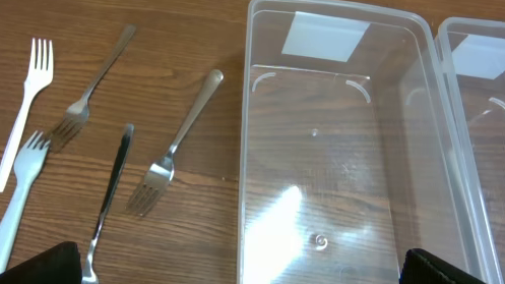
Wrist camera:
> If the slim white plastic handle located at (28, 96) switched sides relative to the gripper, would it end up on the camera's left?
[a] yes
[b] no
b
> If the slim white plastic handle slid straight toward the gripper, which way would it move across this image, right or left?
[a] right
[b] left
a
